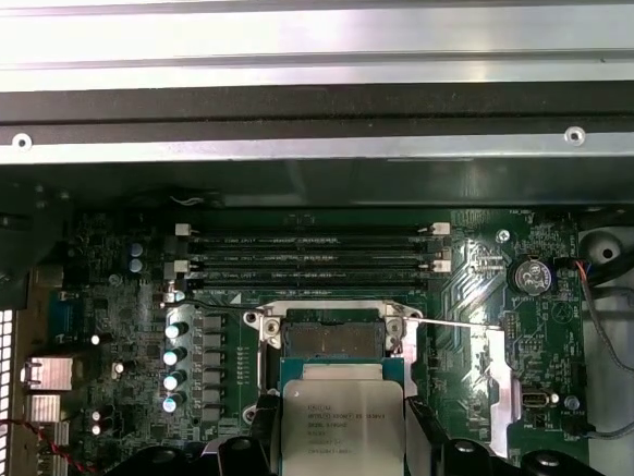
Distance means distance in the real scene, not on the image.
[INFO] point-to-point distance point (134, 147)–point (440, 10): 25.4 cm
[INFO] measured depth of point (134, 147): 10.7 cm
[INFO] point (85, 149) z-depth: 10.7 cm
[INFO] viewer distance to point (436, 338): 24.8 cm
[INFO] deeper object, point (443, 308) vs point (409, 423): point (443, 308)
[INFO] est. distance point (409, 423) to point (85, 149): 12.7 cm
